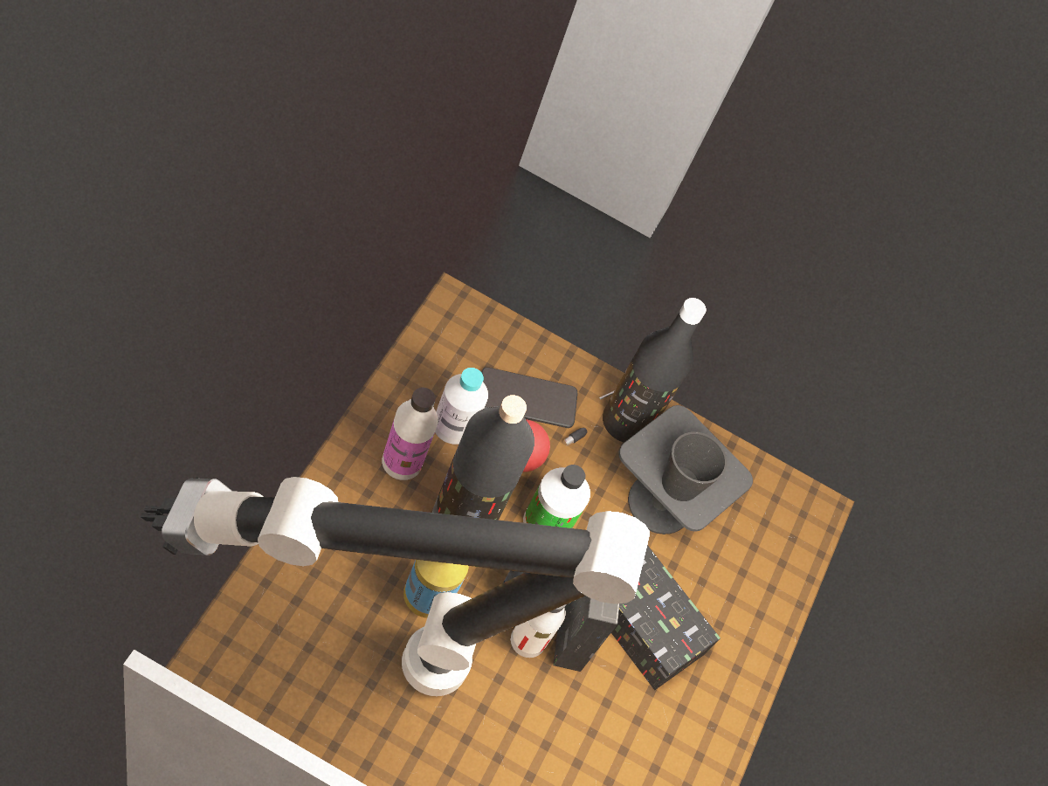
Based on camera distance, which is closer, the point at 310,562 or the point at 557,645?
the point at 310,562

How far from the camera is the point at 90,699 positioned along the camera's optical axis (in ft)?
8.378

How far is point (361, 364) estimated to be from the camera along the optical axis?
10.010 ft

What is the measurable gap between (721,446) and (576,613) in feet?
1.088

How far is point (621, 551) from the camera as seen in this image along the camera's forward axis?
1405mm

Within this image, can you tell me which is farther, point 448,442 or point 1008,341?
point 1008,341

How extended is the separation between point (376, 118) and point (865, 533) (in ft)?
5.016

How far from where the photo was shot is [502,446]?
5.487ft

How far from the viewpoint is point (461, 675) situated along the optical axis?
175.4 centimetres

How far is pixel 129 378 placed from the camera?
2.903 meters

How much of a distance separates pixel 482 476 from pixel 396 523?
27.4 cm

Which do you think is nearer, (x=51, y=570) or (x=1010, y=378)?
(x=51, y=570)

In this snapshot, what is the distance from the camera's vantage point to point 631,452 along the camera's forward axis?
187.7cm

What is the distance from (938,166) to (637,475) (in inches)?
89.95

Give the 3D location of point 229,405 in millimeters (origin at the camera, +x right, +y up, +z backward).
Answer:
(-619, -27, -2925)

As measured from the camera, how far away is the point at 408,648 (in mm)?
1757

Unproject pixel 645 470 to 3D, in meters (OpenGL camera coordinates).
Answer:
(0.164, -0.104, -1.868)

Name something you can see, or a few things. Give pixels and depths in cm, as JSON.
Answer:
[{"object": "bottle", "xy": [487, 462], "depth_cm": 168.5}, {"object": "cup", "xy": [692, 465], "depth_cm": 187.1}]
